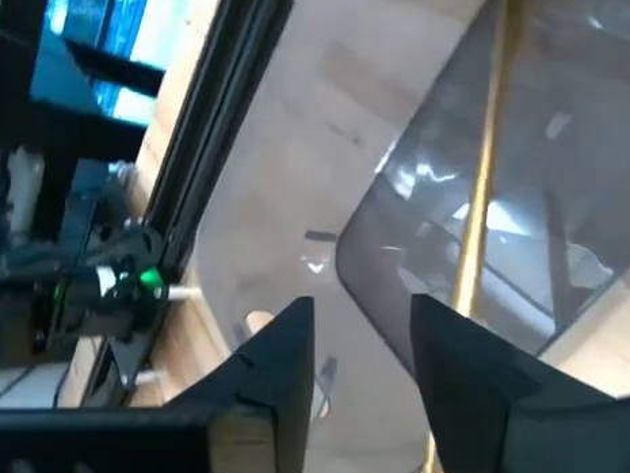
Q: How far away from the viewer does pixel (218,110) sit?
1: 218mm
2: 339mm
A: 2
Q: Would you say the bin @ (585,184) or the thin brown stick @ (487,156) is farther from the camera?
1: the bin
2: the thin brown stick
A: 2
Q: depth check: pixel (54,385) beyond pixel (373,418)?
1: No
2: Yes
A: 2
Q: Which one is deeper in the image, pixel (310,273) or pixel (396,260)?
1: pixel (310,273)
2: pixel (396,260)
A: 1
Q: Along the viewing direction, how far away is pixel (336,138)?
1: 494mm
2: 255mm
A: 2
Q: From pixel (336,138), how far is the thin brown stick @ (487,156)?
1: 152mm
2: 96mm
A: 2
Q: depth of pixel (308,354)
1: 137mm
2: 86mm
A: 2
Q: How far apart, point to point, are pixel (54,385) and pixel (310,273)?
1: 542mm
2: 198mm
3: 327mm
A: 1
